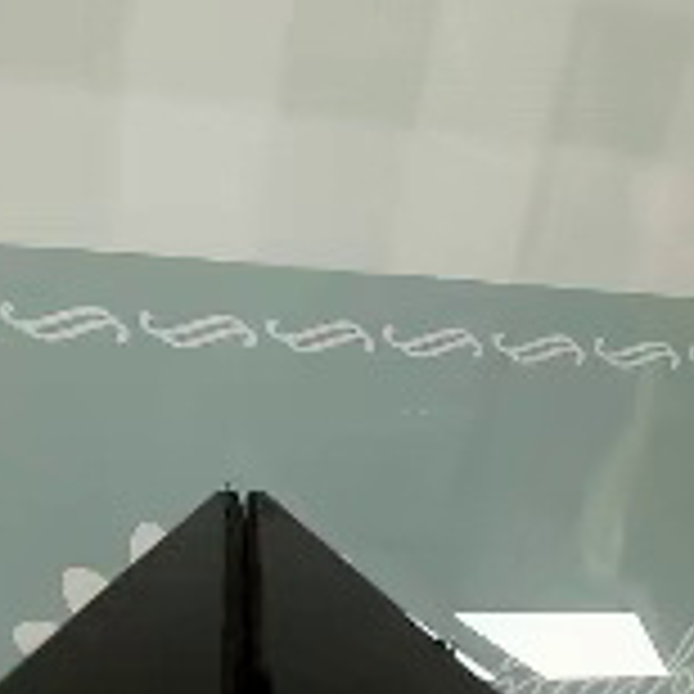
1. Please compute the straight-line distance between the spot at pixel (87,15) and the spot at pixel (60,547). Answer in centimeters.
around 13.6 cm
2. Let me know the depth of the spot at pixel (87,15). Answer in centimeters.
around 24.4 cm
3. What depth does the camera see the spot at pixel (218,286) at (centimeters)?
around 27.8 cm
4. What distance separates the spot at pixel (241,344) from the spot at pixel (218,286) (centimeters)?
around 1.8 cm
